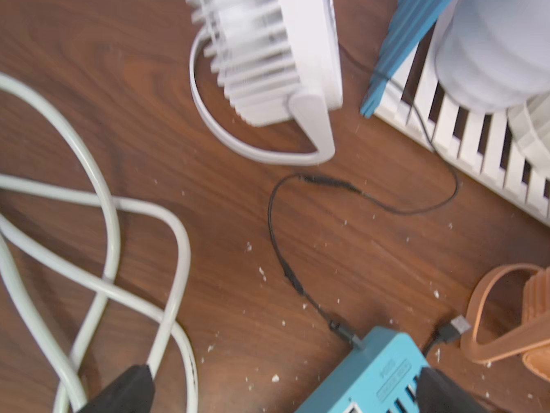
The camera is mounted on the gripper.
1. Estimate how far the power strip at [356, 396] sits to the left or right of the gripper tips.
Right by 5.2 cm
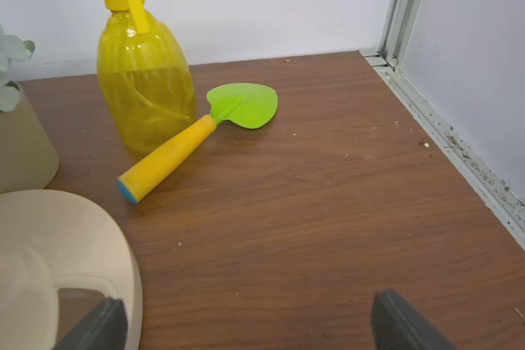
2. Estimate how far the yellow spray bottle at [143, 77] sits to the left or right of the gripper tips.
Left by 7.9 cm
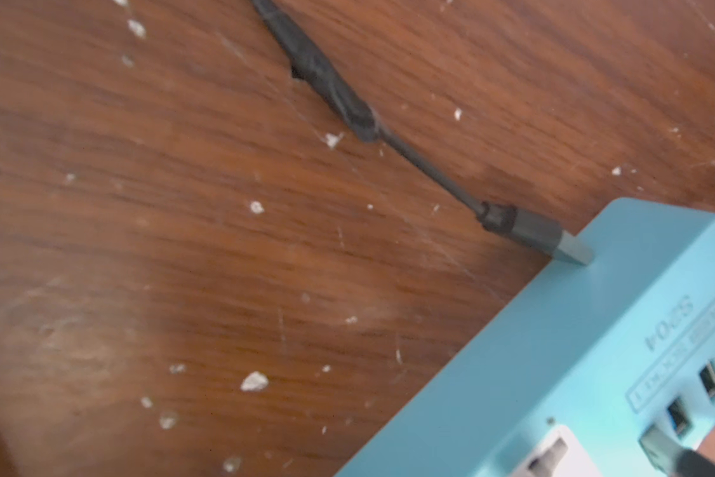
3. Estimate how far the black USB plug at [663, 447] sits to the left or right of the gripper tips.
Right by 6.1 cm
